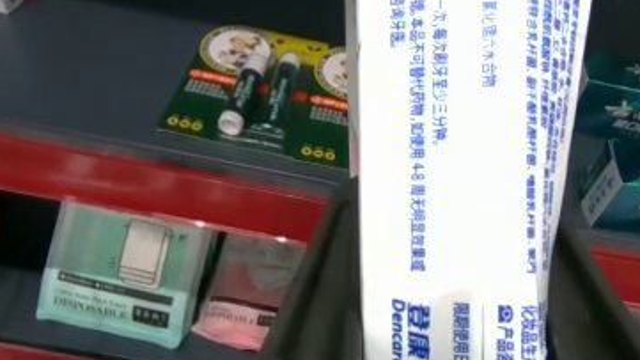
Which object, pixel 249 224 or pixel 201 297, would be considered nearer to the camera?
pixel 249 224

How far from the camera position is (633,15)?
1.828ft

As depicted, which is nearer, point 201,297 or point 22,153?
point 22,153

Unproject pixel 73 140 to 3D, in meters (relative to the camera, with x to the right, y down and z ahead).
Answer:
(-0.151, -0.023, 0.380)

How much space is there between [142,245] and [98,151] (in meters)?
0.365

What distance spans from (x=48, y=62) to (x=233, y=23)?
13.3cm

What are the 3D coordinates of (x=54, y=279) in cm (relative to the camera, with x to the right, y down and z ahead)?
(-31.5, 12.0, 72.7)

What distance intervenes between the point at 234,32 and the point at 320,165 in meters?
0.149

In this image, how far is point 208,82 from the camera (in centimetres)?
42.6

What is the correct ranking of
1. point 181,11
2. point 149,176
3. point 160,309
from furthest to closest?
point 160,309 → point 181,11 → point 149,176

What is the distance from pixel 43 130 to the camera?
0.384 m

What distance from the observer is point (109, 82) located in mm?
420

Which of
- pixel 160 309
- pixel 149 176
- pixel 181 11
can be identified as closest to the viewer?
pixel 149 176

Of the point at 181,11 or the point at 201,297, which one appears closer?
the point at 181,11

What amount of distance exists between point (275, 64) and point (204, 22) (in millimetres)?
76

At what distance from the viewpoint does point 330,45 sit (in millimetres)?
469

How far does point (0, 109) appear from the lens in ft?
1.290

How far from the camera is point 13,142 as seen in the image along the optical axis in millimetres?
383

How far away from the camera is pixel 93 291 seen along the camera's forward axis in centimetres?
72.2

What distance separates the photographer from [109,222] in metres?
0.728

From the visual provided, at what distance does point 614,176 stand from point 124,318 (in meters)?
0.583

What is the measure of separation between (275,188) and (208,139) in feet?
0.191

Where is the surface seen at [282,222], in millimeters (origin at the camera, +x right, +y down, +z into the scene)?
(-24, 28, 376)
